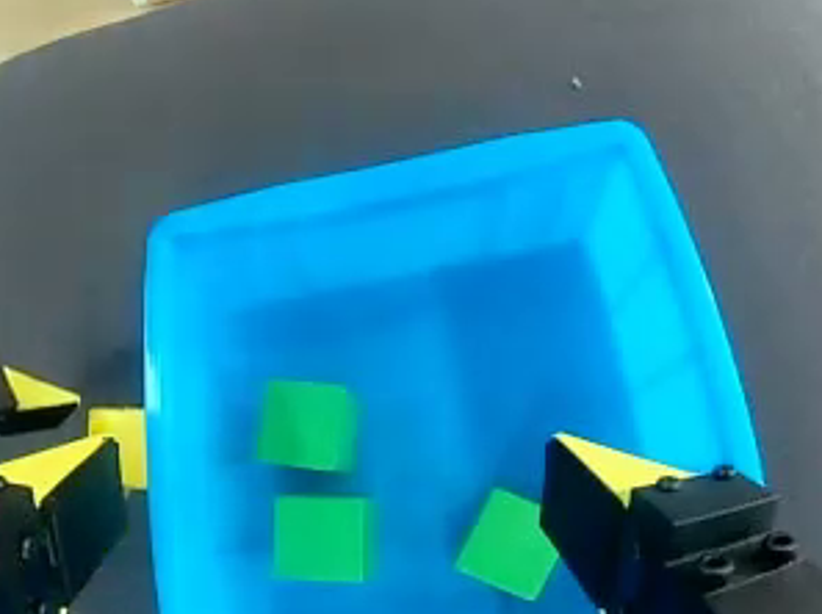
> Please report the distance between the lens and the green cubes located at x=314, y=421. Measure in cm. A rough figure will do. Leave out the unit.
19
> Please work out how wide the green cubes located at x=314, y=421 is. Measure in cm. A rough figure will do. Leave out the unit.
3
